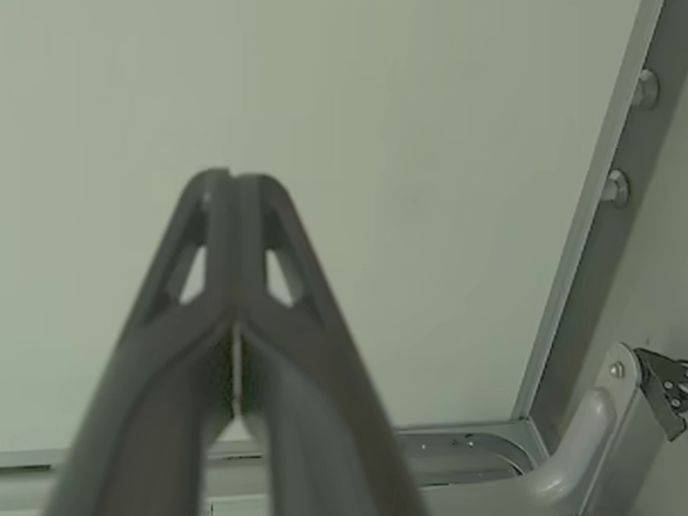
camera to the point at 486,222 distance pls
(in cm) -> 83.2
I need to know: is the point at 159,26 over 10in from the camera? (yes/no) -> yes
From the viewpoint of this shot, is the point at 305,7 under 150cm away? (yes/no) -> yes
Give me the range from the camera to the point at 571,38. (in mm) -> 720
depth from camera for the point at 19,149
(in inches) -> 26.3
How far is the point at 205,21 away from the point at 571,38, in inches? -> 12.2
